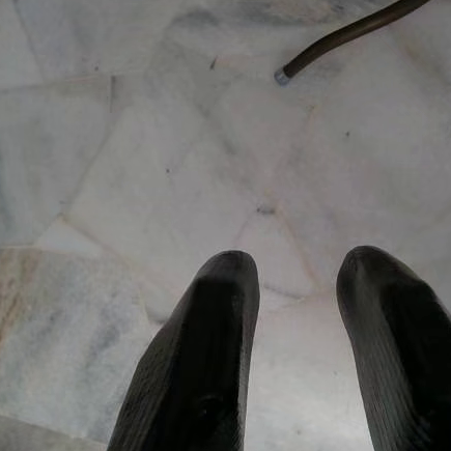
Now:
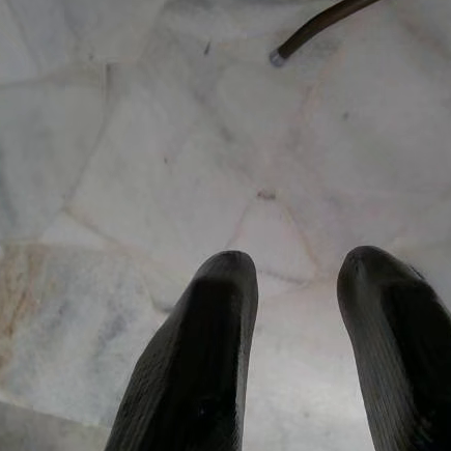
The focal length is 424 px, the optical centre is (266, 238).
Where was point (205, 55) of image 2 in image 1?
[211, 70]
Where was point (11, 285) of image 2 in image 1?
[3, 291]
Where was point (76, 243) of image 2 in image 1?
[71, 250]
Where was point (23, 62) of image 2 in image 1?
[28, 69]
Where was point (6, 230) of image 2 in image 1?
[1, 235]
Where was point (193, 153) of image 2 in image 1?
[194, 166]
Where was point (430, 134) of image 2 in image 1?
[429, 156]
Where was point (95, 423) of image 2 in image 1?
[83, 435]
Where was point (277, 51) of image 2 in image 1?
[282, 70]
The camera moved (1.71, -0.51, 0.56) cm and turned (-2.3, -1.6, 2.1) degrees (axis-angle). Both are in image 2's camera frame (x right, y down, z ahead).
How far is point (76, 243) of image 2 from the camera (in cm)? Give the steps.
In image 1: (71, 250)
Lens distortion: small
With the camera's turn undone = (71, 250) rotated by (2.3, 1.6, -2.1) degrees = (86, 240)
Disparity in x = 86 - 76 = 10 px
Pixels from centre = 86 - 266 = -180 px
Depth = (focal length * move right - pixels from centre * move ahead) / disparity = (424 * 1.71 - (-180) * 0.56) / 10 = (725.04 - (-100.8)) / 10 = 825.84 / 10 = 82.6 cm
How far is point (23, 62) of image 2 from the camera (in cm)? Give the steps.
In image 1: (28, 69)
Lens distortion: small
With the camera's turn undone = (28, 69) rotated by (2.3, 1.6, -2.1) degrees = (33, 60)
Disparity in x = 33 - 23 = 10 px
Pixels from centre = 33 - 266 = -233 px
Depth = (focal length * move right - pixels from centre * move ahead) / disparity = (424 * 1.71 - (-233) * 0.56) / 10 = (725.04 - (-130.48)) / 10 = 855.52 / 10 = 85.6 cm
